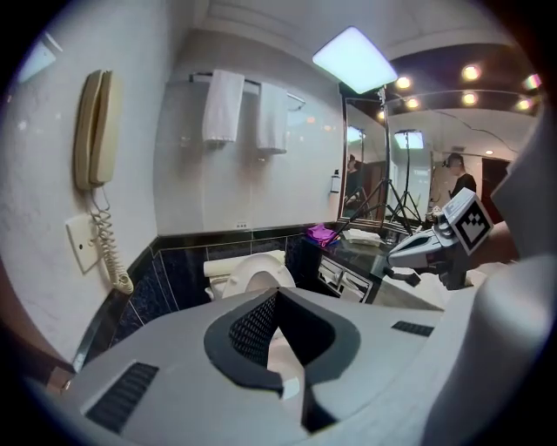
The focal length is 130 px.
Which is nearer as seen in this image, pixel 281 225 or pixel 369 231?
pixel 281 225

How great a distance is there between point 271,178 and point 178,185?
449mm

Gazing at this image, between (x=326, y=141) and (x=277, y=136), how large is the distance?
46.5 centimetres

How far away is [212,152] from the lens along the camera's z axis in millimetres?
517

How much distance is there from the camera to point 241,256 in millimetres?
696

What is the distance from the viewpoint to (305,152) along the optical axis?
0.732 metres

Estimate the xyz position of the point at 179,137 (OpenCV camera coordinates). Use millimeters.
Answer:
(-411, -361, 433)

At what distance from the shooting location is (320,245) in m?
0.753

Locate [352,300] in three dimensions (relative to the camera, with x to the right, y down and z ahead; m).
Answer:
(0.377, 0.391, 0.538)

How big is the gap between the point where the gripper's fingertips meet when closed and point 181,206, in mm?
593

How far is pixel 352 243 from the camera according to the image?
793 mm

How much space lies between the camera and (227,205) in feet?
1.981

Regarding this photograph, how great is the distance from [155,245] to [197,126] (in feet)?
1.787

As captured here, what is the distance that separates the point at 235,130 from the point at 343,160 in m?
0.827

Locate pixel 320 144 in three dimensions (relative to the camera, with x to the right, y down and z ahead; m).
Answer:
(0.299, -0.511, 0.775)

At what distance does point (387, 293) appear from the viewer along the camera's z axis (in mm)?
396

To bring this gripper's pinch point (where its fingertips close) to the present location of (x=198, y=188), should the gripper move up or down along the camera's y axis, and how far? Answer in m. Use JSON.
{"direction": "up", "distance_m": 0.198}

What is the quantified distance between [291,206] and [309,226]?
21.1cm

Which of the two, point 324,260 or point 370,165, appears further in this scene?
point 370,165

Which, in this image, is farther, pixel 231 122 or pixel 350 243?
pixel 350 243

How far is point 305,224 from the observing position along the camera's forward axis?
856 mm

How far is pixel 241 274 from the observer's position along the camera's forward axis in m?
0.502

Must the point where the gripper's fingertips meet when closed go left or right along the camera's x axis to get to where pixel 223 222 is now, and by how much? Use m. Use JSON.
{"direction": "left", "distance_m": 0.262}

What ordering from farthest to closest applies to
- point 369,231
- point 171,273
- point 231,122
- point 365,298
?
point 369,231 > point 171,273 > point 365,298 > point 231,122

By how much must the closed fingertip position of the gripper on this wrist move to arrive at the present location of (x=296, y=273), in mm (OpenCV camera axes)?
(145, 339, 818)

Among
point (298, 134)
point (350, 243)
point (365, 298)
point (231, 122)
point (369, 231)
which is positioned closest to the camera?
point (231, 122)

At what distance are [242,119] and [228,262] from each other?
702 mm
